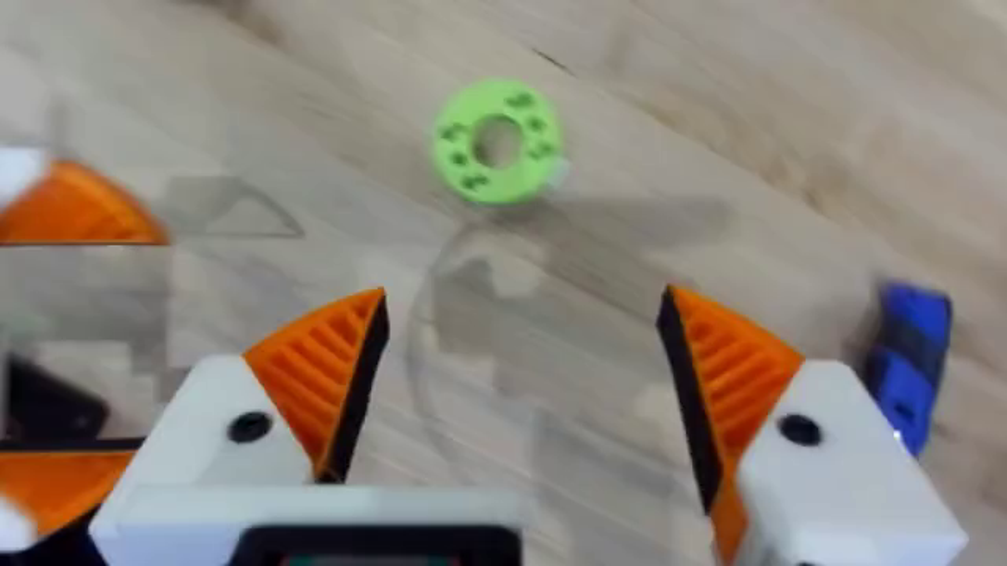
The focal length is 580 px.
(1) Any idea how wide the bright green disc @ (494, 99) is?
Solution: about 0.088 m
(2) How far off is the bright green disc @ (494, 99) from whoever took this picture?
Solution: about 0.399 m
